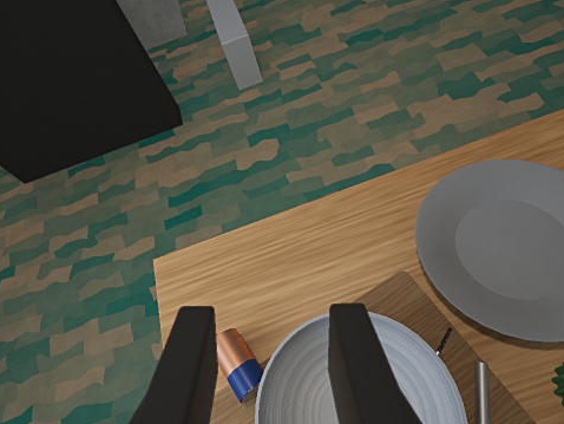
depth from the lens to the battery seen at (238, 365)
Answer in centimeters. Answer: 37.9 cm
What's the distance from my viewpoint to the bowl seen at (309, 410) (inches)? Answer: 14.8 in
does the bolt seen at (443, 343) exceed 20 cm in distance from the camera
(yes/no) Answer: yes
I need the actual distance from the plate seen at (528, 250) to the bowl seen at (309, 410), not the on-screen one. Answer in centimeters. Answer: 26.7 cm
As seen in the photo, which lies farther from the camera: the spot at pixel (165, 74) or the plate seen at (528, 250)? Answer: the spot at pixel (165, 74)
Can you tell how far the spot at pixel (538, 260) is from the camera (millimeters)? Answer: 399 mm
